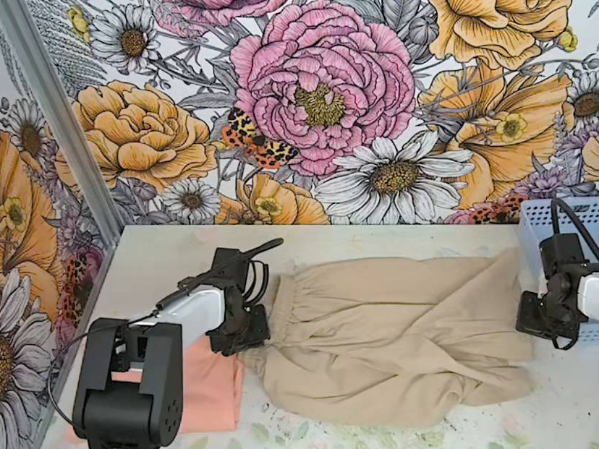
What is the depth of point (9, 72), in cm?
90.7
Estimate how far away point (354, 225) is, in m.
1.266
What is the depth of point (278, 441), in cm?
92.3
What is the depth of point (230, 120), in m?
1.066
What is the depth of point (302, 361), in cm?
97.5
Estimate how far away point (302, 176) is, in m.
1.175
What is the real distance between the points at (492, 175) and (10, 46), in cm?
91.3
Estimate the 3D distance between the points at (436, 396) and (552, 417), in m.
0.211
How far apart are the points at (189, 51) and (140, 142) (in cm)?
23.7
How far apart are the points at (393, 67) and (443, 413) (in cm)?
61.9
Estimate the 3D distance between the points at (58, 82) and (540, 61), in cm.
86.9
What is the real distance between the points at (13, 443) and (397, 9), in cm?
96.0
